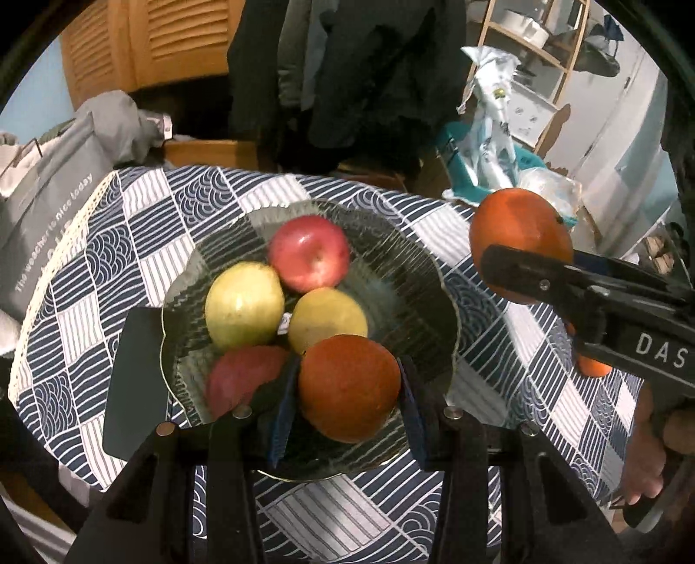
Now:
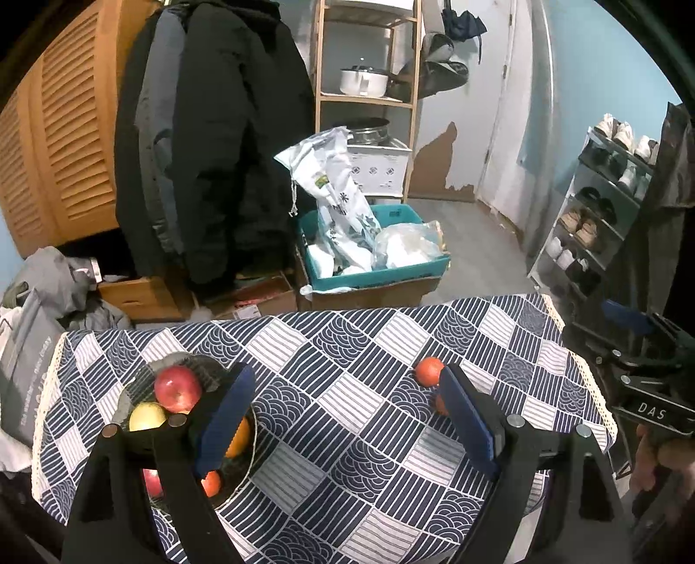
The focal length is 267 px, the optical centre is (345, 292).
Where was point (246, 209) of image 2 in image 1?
[394, 90]
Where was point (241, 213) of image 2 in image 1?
[387, 92]
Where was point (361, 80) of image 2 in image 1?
[527, 27]
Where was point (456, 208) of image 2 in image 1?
hidden
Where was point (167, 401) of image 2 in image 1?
[291, 267]
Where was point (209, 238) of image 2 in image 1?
[353, 101]
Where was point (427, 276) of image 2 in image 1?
hidden
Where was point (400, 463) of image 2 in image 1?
[550, 412]
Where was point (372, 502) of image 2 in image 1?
hidden
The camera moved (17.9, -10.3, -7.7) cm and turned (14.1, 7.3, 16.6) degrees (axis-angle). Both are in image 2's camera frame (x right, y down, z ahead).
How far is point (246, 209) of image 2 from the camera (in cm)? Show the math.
Match in image 1: (394, 90)
Lens distortion: too large to triangulate
Depth by eye ≈ 60.3 cm
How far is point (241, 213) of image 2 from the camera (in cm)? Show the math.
Match in image 1: (387, 92)
Lens distortion: too large to triangulate
Depth by eye ≈ 60.5 cm
